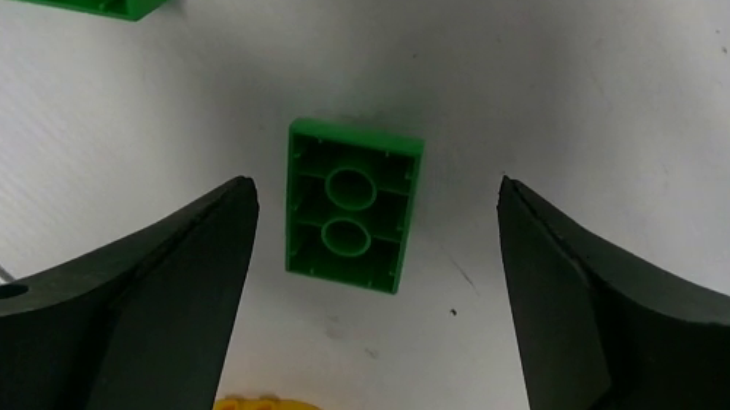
How wide should I open the fingers to get around the bright green lego at pixel (352, 175) (m)? Answer: About 0.031m
